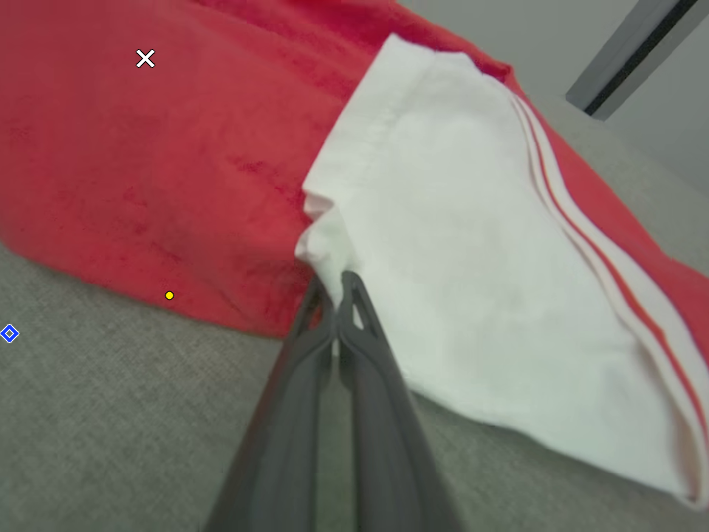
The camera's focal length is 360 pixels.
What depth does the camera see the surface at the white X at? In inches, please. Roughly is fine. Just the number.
5

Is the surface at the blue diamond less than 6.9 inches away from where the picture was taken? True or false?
True.

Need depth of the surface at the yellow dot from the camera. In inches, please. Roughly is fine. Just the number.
4

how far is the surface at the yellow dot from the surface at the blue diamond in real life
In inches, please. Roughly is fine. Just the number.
2

